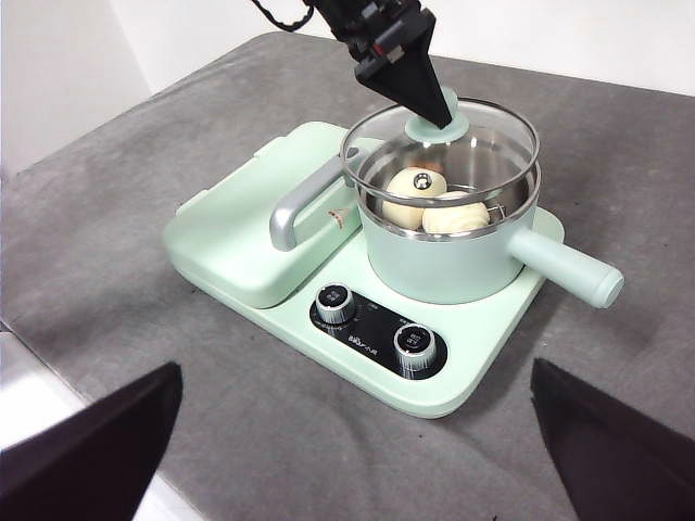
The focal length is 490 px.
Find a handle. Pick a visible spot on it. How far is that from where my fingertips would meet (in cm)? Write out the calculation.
Where the fingertips would meet: at (360, 376), depth ≈ 12.3 cm
Handle: at (588, 277), depth ≈ 35.2 cm
Forward = object depth − fingertip depth = 35.2 − 12.3 = 22.9 cm
Right of the fingertips ≈ 16.5 cm
Down from the fingertips ≈ -1.6 cm
Distance = √(forward² + right² + down²) = √(22.9² + 16.5² + (-1.6)²) = 28.3 cm
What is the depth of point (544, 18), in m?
0.76
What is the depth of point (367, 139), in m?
0.46
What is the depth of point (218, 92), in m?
0.92
